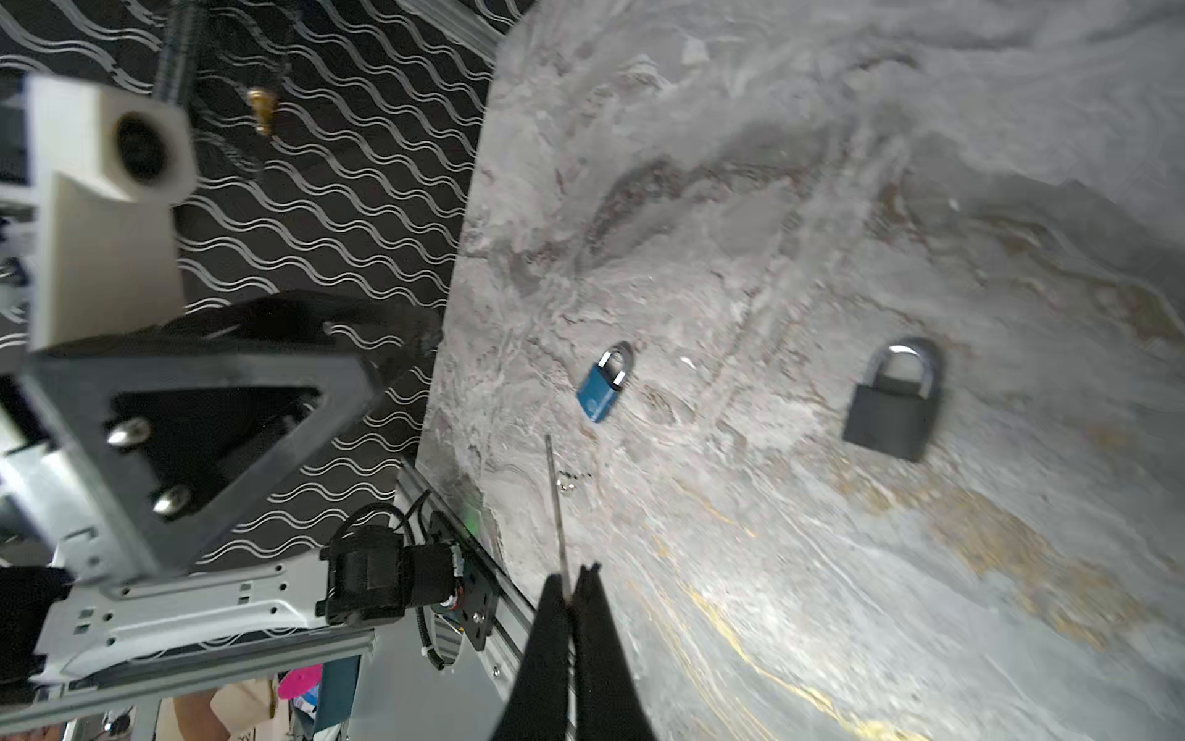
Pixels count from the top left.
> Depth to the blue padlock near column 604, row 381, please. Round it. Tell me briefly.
Maybe 0.35 m.
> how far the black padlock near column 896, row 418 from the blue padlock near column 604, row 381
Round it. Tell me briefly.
Around 0.20 m.
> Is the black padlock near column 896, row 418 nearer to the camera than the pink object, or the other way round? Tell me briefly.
The black padlock, I think.
